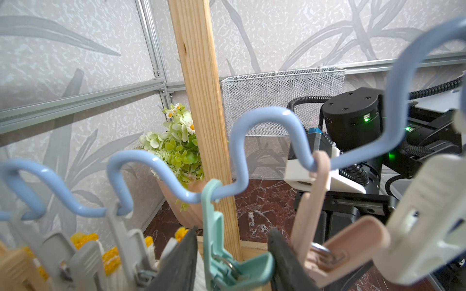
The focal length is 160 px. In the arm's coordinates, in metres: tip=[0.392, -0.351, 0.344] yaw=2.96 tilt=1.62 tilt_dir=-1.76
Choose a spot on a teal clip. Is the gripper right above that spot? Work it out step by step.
Teal clip: at (214, 227)
Spot straight below the gripper: (232, 236)
Offset right in the image ≈ -0.008 m
Offset up in the image ≈ -0.003 m
Image right, in the arm's axes = (cos(yaw), sin(yaw)) = (cos(2.96), sin(2.96)) = (-0.984, 0.181)
Image up, in the arm's axes = (-sin(yaw), cos(yaw)) = (-0.181, -0.984)
Move = offset right * image right + offset up * image up = -0.008 * (-0.984, 0.181) + (-0.003) * (-0.181, -0.984) = (0.008, 0.002) m
New position = tip + move = (0.392, -0.351) + (0.008, 0.002) = (0.400, -0.349) m
Length of the move = sqrt(0.008^2 + 0.002^2) = 0.008 m
Lined up (within 0.02 m)? 0.008 < 0.02, so yes
